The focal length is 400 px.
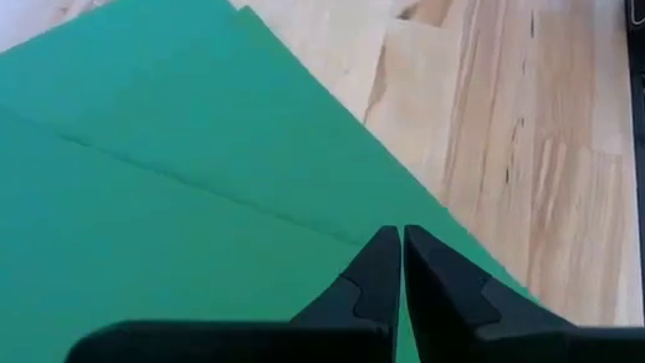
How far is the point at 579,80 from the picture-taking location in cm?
21.7

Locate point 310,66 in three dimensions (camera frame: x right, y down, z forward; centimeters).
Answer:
(-0.6, -6.2, 21.8)

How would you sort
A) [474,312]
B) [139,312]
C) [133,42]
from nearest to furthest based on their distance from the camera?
1. [474,312]
2. [139,312]
3. [133,42]

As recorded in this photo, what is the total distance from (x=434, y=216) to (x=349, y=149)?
0.172 ft

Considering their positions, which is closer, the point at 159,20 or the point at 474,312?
the point at 474,312

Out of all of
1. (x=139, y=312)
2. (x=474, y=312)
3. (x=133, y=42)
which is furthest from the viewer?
(x=133, y=42)

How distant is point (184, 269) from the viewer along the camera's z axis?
178mm

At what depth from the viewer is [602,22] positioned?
0.233 metres

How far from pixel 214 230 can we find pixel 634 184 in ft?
0.690

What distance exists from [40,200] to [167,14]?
0.383 feet

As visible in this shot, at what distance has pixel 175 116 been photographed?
0.205 metres

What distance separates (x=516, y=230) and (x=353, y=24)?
14.3cm

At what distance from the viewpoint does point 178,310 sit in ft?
0.563

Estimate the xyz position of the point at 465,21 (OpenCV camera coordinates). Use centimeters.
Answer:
(8.5, -9.5, 23.2)

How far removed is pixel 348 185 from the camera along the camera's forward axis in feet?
0.633

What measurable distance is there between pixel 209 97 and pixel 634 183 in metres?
0.223

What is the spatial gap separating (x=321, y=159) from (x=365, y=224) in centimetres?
3.9

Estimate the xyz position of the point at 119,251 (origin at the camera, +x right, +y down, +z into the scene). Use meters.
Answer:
(-0.087, 0.030, 0.180)

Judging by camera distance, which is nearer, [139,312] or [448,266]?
[448,266]

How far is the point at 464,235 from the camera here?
0.605 ft

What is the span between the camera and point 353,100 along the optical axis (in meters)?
0.211

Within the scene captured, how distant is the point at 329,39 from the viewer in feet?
0.740
